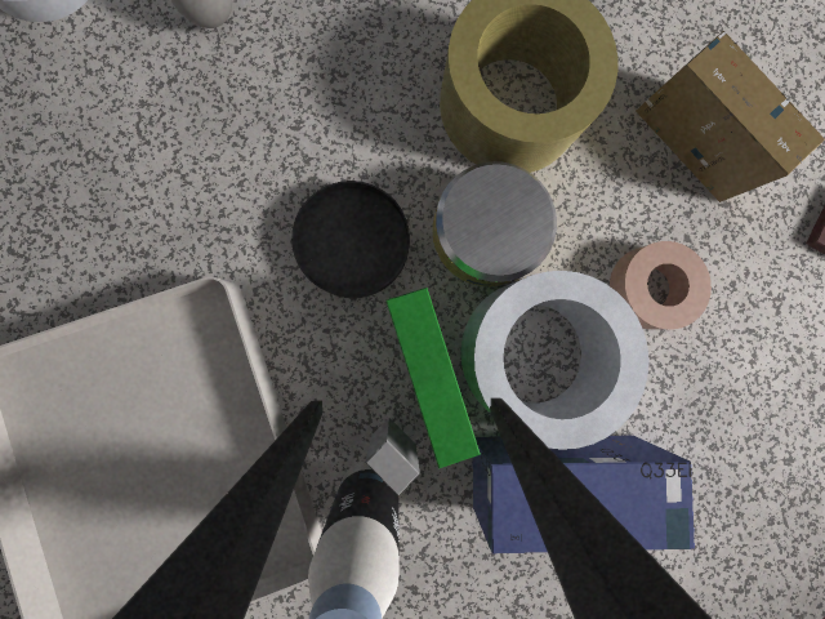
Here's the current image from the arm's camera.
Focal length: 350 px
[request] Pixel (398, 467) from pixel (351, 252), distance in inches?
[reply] 6 inches
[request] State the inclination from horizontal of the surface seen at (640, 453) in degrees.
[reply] 90°
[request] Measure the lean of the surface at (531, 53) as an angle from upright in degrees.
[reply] 0°
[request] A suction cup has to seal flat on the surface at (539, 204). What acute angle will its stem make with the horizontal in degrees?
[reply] 90°
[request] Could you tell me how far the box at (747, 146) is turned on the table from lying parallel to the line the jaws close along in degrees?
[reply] 49°
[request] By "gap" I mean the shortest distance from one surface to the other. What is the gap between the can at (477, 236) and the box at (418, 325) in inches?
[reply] 1 inch
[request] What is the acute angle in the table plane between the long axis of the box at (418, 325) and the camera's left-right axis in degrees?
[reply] 72°
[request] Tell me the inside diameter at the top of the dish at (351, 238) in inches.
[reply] 3 inches
